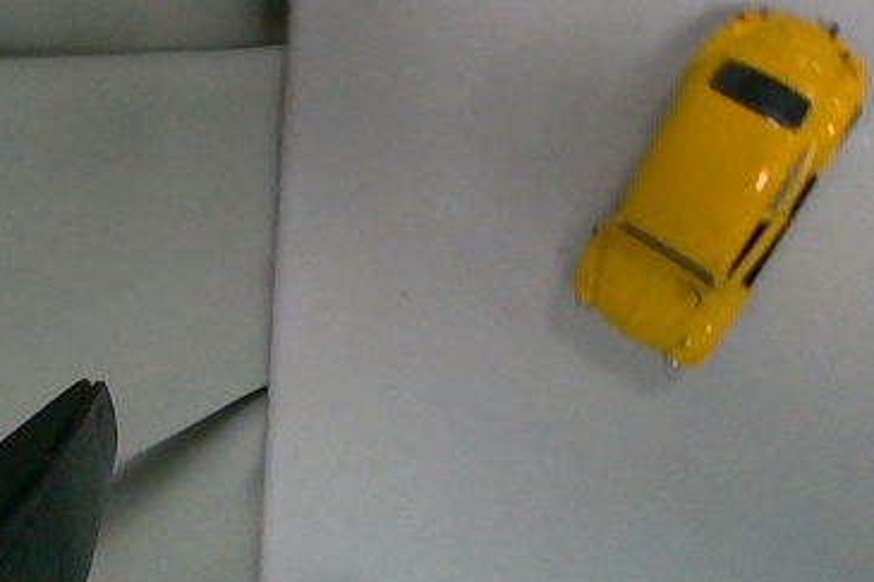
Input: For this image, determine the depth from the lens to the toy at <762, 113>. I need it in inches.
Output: 9.7 in.
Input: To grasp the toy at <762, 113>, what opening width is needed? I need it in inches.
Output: 1.7 in.
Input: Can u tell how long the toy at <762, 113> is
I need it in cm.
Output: 10.2 cm.
